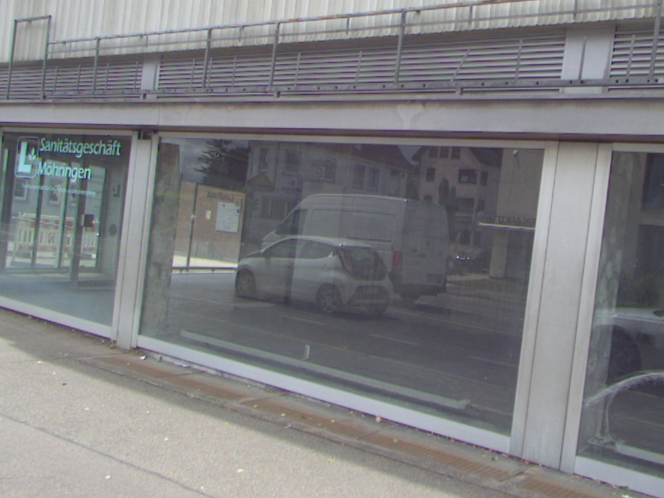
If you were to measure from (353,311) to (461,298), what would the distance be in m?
1.94

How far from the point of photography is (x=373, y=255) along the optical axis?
12055 mm

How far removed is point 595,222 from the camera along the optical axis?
4.72 metres

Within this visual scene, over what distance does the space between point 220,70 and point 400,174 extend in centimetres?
527

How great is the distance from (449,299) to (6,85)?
278 inches

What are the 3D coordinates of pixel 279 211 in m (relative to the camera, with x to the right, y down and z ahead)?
(-0.92, -0.64, 12.76)

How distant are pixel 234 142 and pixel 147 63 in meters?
1.52

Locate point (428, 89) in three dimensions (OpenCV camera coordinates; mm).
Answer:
(756, -1192, 5357)

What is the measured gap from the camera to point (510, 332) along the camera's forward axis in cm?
1111

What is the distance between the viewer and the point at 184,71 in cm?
750

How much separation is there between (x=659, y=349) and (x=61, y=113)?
10.1m

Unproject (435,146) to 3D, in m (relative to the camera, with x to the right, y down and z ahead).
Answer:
(0.84, -0.80, 5.56)

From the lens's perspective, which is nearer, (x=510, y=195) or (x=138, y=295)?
(x=138, y=295)

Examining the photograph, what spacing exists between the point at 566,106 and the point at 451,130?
87 cm

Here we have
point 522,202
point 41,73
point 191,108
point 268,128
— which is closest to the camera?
point 268,128

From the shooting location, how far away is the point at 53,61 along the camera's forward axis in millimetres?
8942

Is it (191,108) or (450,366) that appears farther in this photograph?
(450,366)

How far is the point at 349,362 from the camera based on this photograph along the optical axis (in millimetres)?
7490

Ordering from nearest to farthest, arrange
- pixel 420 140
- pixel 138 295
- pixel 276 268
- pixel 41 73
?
pixel 420 140, pixel 138 295, pixel 41 73, pixel 276 268

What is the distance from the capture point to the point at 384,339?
949 centimetres

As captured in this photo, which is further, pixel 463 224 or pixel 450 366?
pixel 463 224

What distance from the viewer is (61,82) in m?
8.89

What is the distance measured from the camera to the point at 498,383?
281 inches
